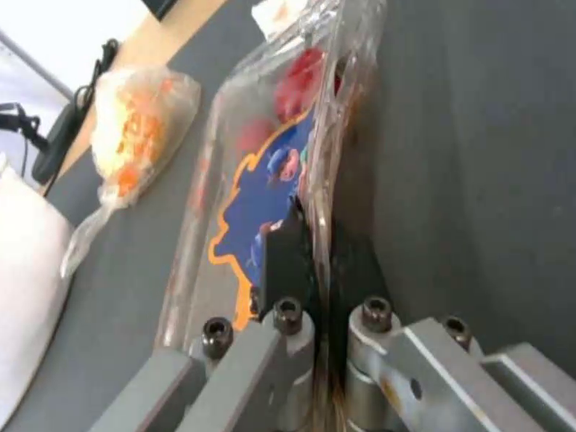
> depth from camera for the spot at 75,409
~24.6cm
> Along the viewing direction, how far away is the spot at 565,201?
~10.8cm
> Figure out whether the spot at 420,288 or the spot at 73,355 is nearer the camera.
The spot at 420,288
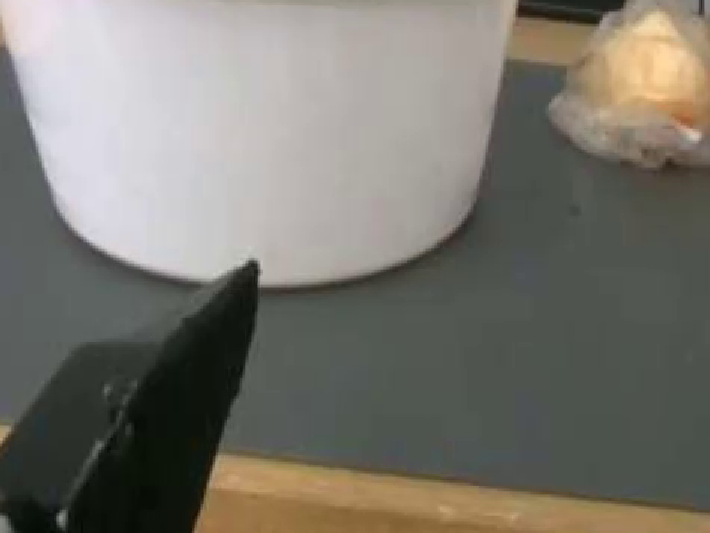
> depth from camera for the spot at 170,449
~10.2cm
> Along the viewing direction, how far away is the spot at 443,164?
~27.1cm
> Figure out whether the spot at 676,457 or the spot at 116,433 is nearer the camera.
The spot at 116,433
